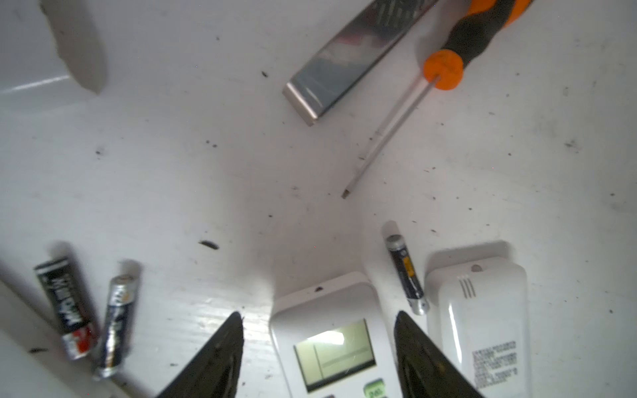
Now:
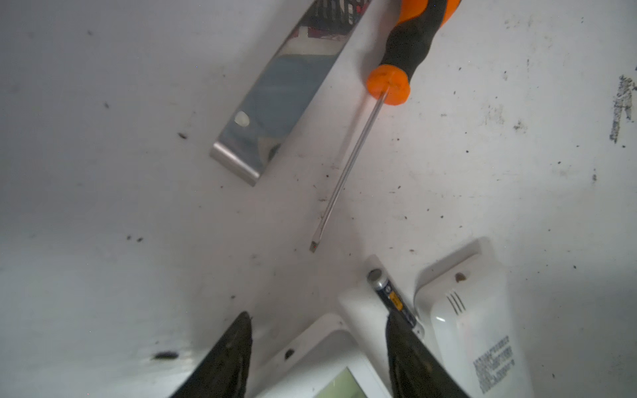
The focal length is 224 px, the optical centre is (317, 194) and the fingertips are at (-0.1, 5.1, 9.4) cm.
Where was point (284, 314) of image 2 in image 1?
[309, 246]
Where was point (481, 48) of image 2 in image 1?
[545, 60]
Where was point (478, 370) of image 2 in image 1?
[476, 362]
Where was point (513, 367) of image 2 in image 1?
[515, 376]
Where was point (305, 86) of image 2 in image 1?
[369, 55]
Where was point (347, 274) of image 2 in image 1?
[368, 231]
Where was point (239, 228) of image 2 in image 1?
[288, 161]
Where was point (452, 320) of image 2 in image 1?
[459, 302]
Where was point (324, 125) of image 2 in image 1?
[377, 94]
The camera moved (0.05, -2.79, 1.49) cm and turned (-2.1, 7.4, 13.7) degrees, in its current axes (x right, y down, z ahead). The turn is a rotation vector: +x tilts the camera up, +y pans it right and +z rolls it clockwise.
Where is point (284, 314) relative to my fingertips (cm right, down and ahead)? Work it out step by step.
In image 1: (309, 246)
Lens distortion: small
With the camera's turn undone = (309, 246) rotated by (2.1, -7.4, -13.7) degrees = (292, 242)
Parallax in y = 242 - 314 = -72 px
Pixels from centre = 242 - 194 = 48 px
Depth = (focal length * move down - pixels from centre * move ahead) / parallax = (224 * (-2.79) - 48 * 1.49) / (-72) = (-624.96 - 71.52) / (-72) = -696.48 / (-72) = 9.7 cm
Right of the camera ≈ -1.4 cm
Down from the camera ≈ 4.9 cm
Offset = (right, down, depth) - fingertips = (-1.4, 4.9, 9.7) - (-0.1, 5.1, 9.4) = (-1.3, -0.2, 0.3) cm
Between the fingers? yes
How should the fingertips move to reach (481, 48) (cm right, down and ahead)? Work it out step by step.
In image 1: (545, 60)
Lens distortion: small
With the camera's turn undone = (545, 60) rotated by (2.1, -7.4, -13.7) degrees = (463, 20)
Parallax in y = 20 - 48 = -28 px
Pixels from centre = 20 - 194 = -174 px
Depth = (focal length * move down - pixels from centre * move ahead) / parallax = (224 * (-2.79) - (-174) * 1.49) / (-28) = (-624.96 - (-259.26)) / (-28) = -365.7 / (-28) = 13.1 cm
Right of the camera ≈ 9.7 cm
Down from the camera ≈ -8.0 cm
Offset = (right, down, depth) - fingertips = (9.7, -8.0, 13.1) - (-0.1, 5.1, 9.4) = (9.8, -13.1, 3.7) cm
Between the fingers? no
